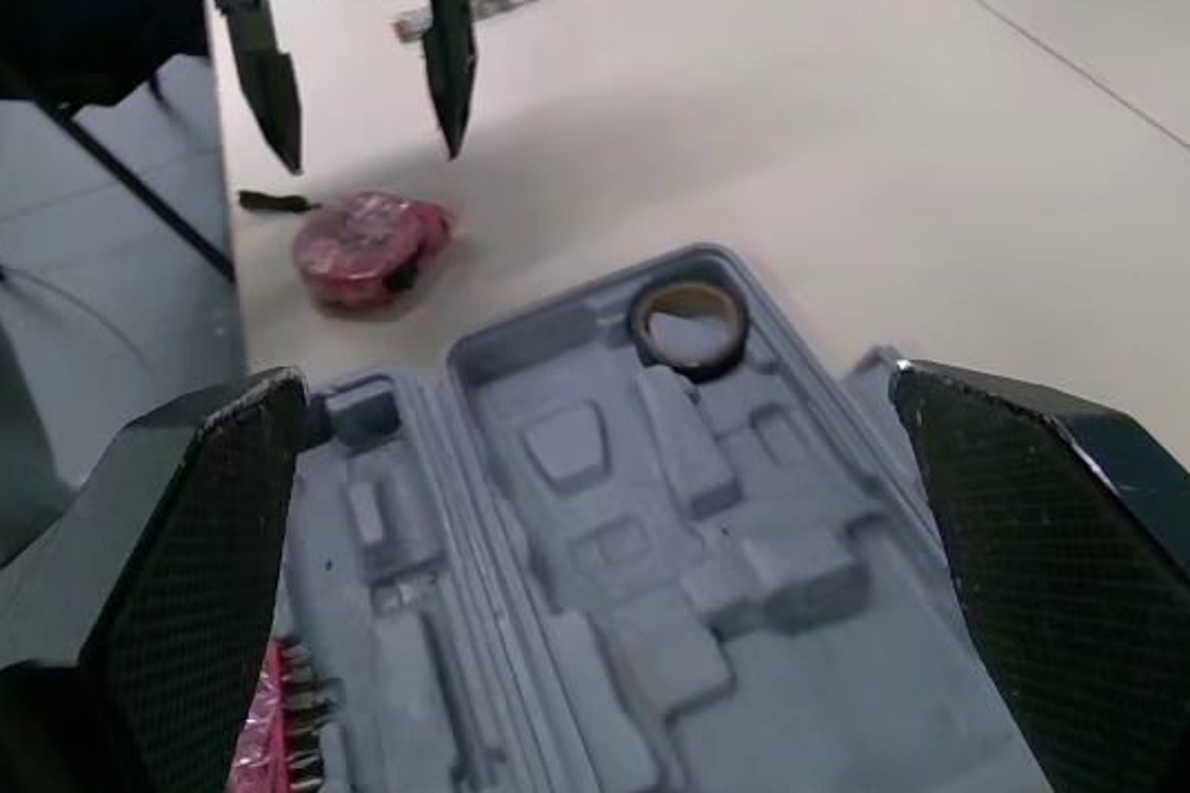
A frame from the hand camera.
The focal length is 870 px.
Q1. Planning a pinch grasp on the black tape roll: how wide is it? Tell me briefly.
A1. Probably around 4.2 centimeters.

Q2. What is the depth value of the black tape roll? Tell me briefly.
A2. Roughly 33.3 centimeters.

